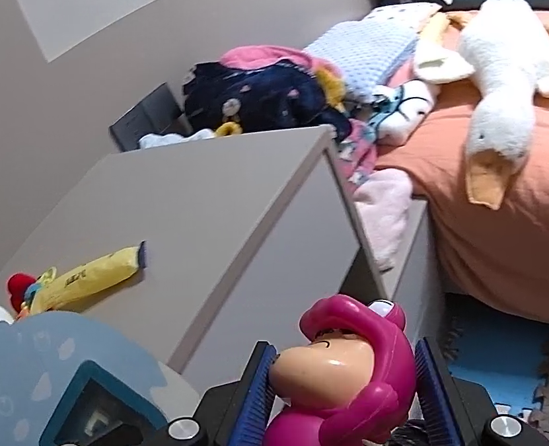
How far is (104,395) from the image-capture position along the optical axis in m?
0.14

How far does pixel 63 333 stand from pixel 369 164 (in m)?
0.74

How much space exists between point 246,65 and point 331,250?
485mm

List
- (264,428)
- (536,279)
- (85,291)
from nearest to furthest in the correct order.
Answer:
(264,428), (85,291), (536,279)

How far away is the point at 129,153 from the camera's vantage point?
667 millimetres

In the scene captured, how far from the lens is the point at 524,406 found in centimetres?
73.6

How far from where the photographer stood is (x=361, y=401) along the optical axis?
8.8cm

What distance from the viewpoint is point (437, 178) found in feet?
2.47

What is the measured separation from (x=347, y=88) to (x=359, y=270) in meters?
0.46

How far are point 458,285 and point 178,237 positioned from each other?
71.9 cm

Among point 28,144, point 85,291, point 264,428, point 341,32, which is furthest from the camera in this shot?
point 341,32

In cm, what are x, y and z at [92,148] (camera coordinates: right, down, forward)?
(-35.4, -14.4, 71.8)

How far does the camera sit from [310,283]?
433 mm

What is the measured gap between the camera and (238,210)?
38.1cm

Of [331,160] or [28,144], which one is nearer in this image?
[331,160]

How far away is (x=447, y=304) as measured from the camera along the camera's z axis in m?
0.99

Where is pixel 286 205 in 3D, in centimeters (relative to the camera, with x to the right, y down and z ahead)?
(1.1, -1.7, 38.7)

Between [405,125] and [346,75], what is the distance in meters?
0.18

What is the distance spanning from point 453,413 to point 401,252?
64.8cm

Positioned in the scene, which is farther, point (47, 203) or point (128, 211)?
point (47, 203)

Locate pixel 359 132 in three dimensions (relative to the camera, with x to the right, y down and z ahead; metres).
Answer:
(0.169, -0.186, 0.799)

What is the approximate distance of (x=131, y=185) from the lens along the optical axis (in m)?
0.55
